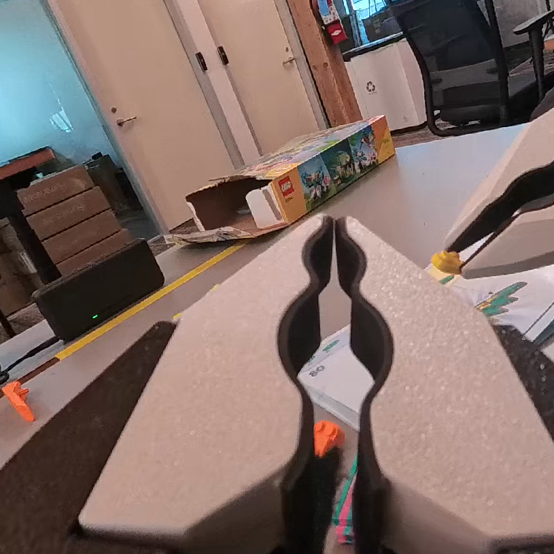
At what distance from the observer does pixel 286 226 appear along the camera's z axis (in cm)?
67.9

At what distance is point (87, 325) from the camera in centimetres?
59.9

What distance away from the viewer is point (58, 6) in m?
4.030

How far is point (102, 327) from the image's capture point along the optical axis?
59.1 centimetres

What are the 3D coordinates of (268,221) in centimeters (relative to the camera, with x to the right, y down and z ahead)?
(-0.7, -6.9, 68.3)

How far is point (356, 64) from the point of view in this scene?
476.3 centimetres

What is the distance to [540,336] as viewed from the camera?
0.278 meters

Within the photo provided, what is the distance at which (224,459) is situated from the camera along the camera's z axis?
0.073 metres

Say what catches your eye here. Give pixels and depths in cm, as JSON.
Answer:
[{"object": "open set box", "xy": [290, 170], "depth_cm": 67.9}]

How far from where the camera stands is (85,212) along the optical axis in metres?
4.180

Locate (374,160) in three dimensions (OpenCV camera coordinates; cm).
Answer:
(14.9, -17.1, 79.5)
